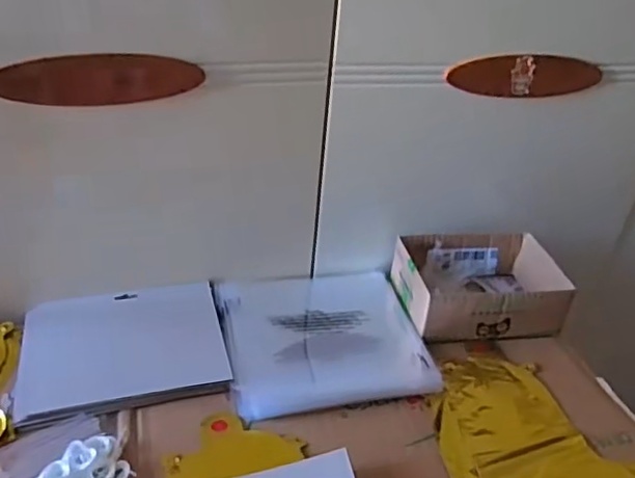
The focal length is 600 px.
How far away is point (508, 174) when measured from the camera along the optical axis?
847 mm

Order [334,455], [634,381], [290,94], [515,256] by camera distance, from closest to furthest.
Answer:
[334,455] < [290,94] < [515,256] < [634,381]

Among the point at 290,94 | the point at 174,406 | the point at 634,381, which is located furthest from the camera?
the point at 634,381

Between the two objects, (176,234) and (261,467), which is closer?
(261,467)

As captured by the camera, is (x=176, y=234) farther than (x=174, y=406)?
Yes

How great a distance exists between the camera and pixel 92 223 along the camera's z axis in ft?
2.222

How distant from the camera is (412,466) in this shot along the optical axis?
56.6 centimetres

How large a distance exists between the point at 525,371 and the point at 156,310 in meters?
0.429

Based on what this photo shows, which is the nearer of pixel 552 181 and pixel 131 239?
pixel 131 239

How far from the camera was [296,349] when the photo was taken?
26.01 inches

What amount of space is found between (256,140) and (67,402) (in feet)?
1.147

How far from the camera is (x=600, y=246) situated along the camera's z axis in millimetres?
887

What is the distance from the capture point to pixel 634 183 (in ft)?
2.745

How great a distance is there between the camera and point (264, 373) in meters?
0.626

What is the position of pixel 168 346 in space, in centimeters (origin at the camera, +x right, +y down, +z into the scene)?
(-16.2, 11.7, 65.0)

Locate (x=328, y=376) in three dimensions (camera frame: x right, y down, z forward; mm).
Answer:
(12, 147, 639)

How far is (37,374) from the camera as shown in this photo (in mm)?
605

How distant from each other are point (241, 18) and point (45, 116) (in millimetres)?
312

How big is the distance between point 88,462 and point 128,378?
0.109 metres

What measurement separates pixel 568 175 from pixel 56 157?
663mm

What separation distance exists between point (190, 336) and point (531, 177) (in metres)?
0.521

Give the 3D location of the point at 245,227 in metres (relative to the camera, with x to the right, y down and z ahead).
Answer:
(-0.090, -0.015, 0.743)

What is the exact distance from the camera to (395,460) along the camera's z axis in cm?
57.0
